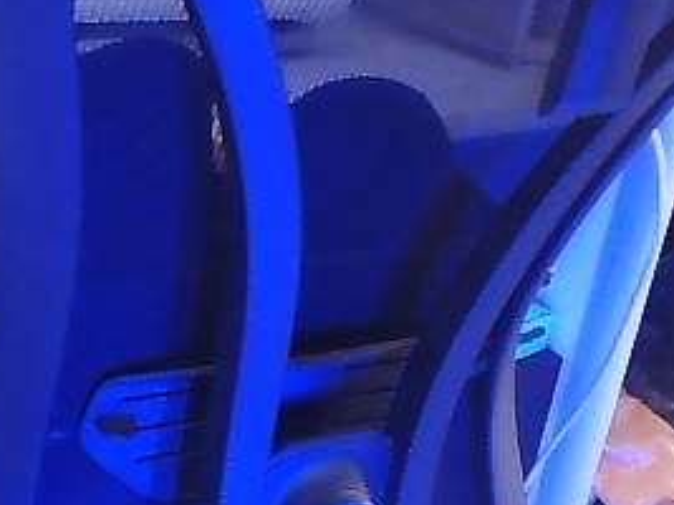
Need depth of pixel [417, 470] from the camera.
A. 316 mm
B. 1045 mm
C. 701 mm
D. 471 mm
C. 701 mm
Need depth of pixel [460, 503] from the camera.
A. 824 mm
B. 1800 mm
C. 378 mm
A. 824 mm
Need depth of pixel [109, 362] from the camera.
A. 282 mm
B. 1190 mm
C. 580 mm
D. 2443 mm
C. 580 mm
Need depth of pixel [443, 483] from the camera.
A. 88 mm
B. 182 mm
C. 379 mm
D. 788 mm
D. 788 mm
